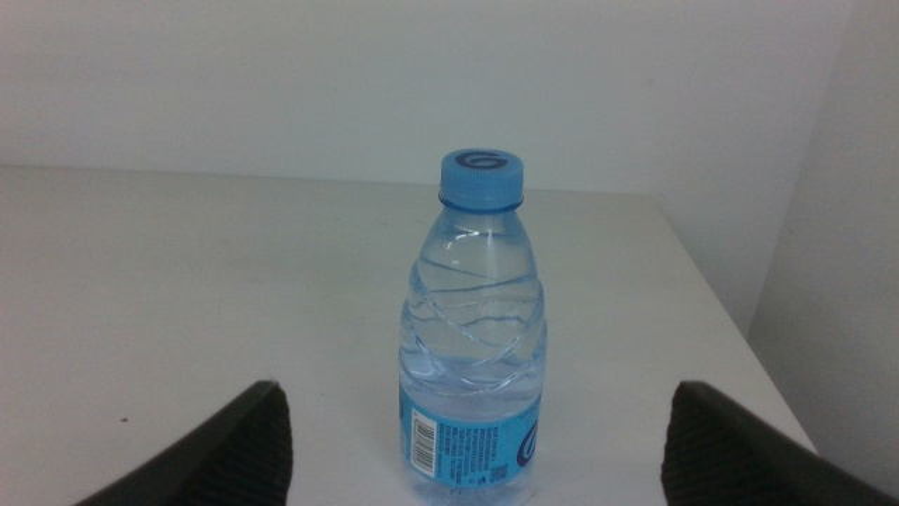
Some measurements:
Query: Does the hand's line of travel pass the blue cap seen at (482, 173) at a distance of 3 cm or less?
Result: Yes.
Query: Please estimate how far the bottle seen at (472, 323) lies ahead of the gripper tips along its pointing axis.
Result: 11.6 cm.
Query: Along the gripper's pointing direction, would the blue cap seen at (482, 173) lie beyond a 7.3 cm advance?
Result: Yes.
